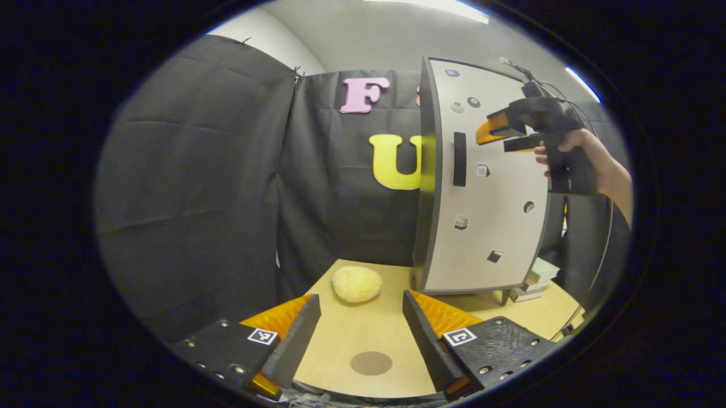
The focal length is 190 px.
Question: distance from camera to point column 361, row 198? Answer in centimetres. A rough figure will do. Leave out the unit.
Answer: 90

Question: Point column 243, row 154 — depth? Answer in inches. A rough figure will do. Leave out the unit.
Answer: 29

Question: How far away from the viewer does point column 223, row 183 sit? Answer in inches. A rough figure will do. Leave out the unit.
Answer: 26

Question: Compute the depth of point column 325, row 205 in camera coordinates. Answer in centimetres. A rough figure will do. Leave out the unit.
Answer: 95

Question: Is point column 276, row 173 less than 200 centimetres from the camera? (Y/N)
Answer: Y.

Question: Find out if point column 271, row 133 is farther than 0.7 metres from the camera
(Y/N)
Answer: Y.

